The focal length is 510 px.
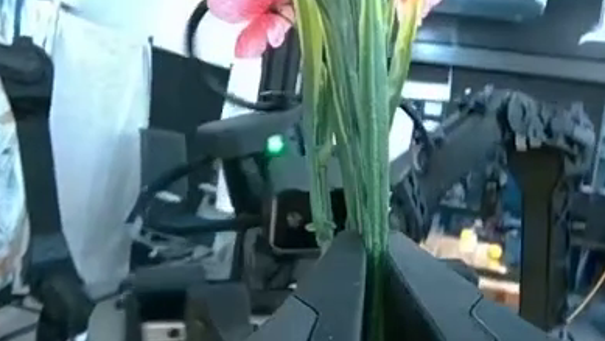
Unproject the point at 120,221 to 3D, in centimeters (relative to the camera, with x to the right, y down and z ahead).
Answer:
(-121.1, 34.3, 346.0)

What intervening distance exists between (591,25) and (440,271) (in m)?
4.646

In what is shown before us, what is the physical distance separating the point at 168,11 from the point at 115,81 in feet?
2.487

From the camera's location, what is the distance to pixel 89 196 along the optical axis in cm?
319.3

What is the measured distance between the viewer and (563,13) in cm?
397.4

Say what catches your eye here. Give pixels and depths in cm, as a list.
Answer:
- stems (364, 100): 10.5 cm

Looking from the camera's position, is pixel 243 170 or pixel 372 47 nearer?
pixel 372 47

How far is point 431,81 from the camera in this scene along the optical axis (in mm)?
4178

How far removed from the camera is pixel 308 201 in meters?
0.275

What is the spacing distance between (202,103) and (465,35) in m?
2.201

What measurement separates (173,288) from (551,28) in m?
4.459

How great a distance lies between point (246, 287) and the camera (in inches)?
10.36

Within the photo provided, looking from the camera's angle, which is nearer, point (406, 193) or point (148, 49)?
point (406, 193)

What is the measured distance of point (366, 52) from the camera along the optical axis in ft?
0.348

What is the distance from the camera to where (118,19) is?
12.006 ft

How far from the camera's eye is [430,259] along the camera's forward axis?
88 millimetres

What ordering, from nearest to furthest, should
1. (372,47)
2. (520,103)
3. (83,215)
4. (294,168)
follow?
(372,47), (294,168), (520,103), (83,215)

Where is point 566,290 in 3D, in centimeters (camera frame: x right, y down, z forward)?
(28.2, 12.7, 52.2)
